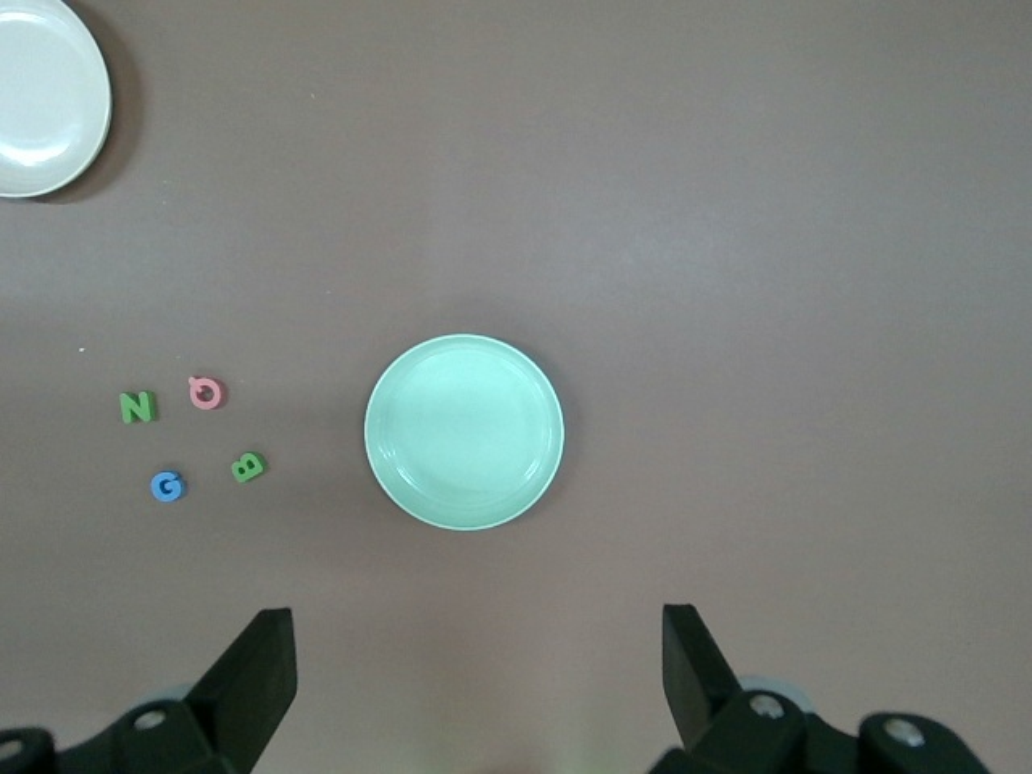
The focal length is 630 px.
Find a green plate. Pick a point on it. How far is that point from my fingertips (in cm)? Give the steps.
Where the fingertips would meet: at (478, 616), depth ≈ 16.4 cm
Green plate: at (465, 432), depth ≈ 64.2 cm
Forward = object depth - fingertip depth = 64.2 - 16.4 = 47.8 cm
Right of the fingertips ≈ -4.5 cm
Down from the fingertips ≈ -1.5 cm
Distance = √(forward² + right² + down²) = √(47.8² + (-4.5)² + (-1.5)²) = 48.0 cm
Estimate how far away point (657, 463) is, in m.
0.646
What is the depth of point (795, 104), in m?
0.601
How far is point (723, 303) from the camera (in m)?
0.625
